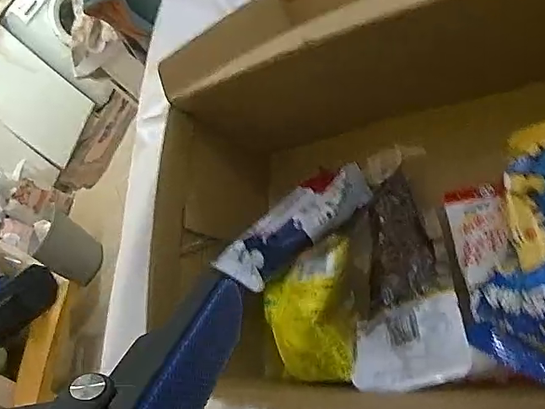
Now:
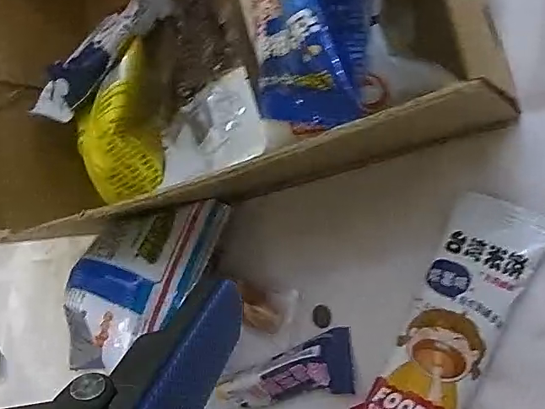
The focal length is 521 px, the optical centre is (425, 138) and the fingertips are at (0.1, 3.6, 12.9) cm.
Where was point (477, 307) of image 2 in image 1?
out of view
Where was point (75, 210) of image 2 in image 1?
[259, 376]
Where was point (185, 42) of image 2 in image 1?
[387, 243]
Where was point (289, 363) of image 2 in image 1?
out of view
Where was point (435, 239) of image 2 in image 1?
out of view
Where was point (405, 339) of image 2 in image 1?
out of view
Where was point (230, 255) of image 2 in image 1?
out of view
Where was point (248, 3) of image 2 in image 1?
[458, 224]
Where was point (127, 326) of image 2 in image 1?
out of view
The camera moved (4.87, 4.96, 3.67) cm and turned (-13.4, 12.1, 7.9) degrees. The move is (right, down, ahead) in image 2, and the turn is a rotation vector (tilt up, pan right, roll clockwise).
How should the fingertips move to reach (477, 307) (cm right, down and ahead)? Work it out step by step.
Match in image 1: out of view, so can't triangulate
Depth by eye ≈ 18.3 cm
Right of the camera ≈ 1.9 cm
Down from the camera ≈ 6.2 cm
From the fingertips = (right, down, depth) - fingertips = (1.9, 6.2, 18.3) - (0.1, 3.6, 12.9) = (1.8, 2.6, 5.4) cm
Would closing now pinch that exact spot? no
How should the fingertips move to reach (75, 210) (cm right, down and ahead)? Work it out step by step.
Match in image 1: (259, 376)
Lens distortion: too large to triangulate
Depth by eye ≈ 27.2 cm
Right of the camera ≈ -22.0 cm
Down from the camera ≈ 4.5 cm
From the fingertips = (right, down, depth) - fingertips = (-22.0, 4.5, 27.2) - (0.1, 3.6, 12.9) = (-22.1, 0.9, 14.3) cm
Would closing now pinch that exact spot? no
